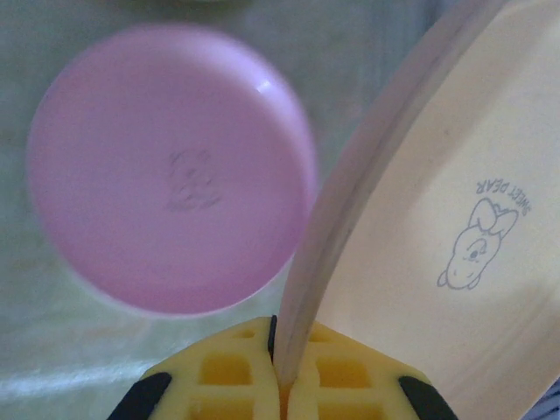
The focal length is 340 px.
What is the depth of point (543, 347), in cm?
17.0
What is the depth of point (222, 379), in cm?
7.0
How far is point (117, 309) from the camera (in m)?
0.243
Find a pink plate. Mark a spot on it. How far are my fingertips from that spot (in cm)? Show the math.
Where the fingertips would meet: pixel (283, 317), depth ~ 9.5 cm
Pink plate: pixel (171, 170), depth ~ 25.5 cm
Ahead = object depth - fingertip depth = 25.5 - 9.5 = 16.0 cm
Right of the fingertips ~ -8.1 cm
Down from the fingertips ~ -5.9 cm
Total distance = sqrt(ahead**2 + right**2 + down**2) = sqrt(16.0**2 + (-8.1)**2 + (-5.9)**2) = 18.9 cm
